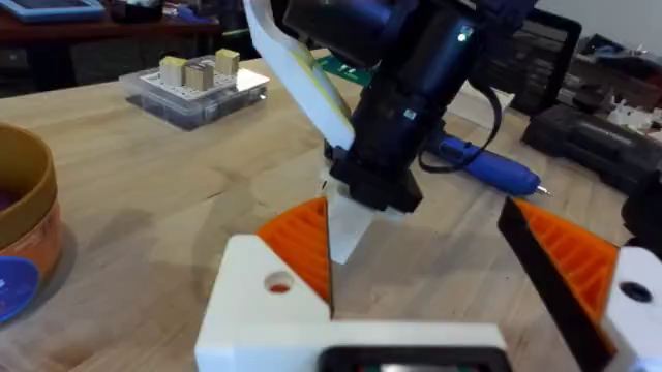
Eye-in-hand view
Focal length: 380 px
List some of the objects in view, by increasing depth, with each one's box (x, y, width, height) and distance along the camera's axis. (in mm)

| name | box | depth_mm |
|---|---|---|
| clear plastic box | [119, 56, 150, 74] | 510 |
| small wooden block | [159, 57, 27, 30] | 534 |
| small wooden block | [185, 63, 29, 28] | 538 |
| blue pen tool | [425, 134, 126, 62] | 559 |
| small wooden block | [215, 49, 25, 27] | 607 |
| green circuit board | [317, 55, 55, 32] | 908 |

